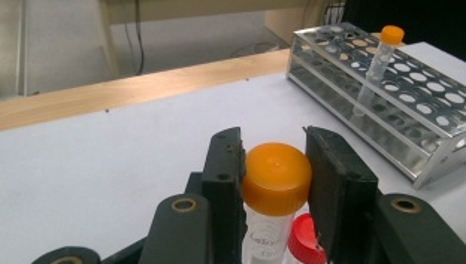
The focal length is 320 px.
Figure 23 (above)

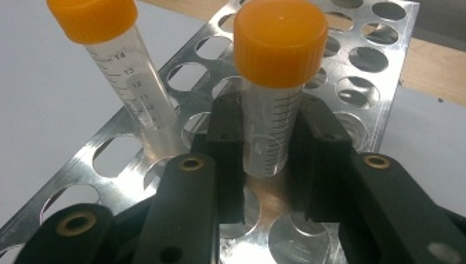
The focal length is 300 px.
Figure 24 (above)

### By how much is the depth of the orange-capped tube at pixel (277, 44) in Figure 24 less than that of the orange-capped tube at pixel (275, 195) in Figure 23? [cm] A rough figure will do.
4 cm

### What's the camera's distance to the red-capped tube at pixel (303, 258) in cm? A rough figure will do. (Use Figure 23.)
13 cm

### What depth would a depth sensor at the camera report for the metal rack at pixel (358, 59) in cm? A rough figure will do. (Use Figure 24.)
14 cm

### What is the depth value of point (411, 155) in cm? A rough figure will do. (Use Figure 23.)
33 cm

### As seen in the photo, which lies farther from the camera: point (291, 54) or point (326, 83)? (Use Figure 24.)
point (326, 83)

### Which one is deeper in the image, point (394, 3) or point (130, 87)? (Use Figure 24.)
point (394, 3)

